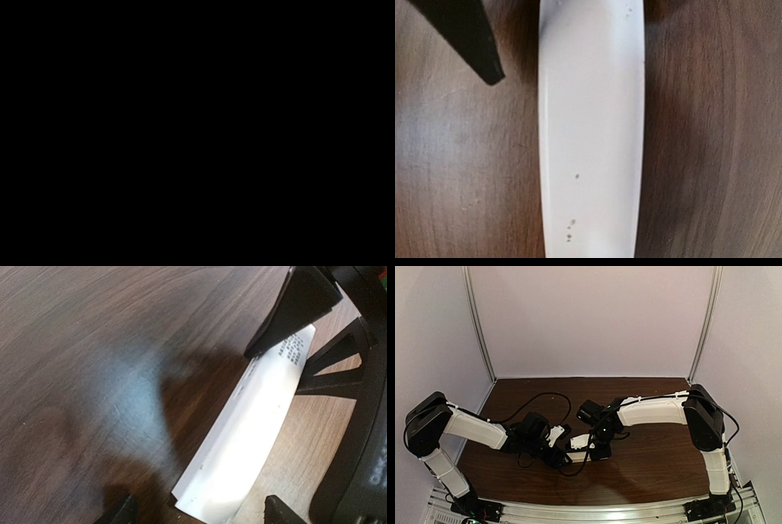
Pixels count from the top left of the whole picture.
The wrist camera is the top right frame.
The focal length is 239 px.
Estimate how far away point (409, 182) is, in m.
0.085
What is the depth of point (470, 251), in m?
0.093
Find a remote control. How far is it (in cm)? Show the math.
Position in the image: (593, 154)
Endpoints: (539, 151), (642, 151)
Size in pixels = 642 − 539 = 103 px
Real size ≈ 2.8 cm
Distance from the camera = focal length × real size / size in pixels = 239 × 2.8 / 103 = 6.5 cm
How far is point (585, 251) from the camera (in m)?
0.069
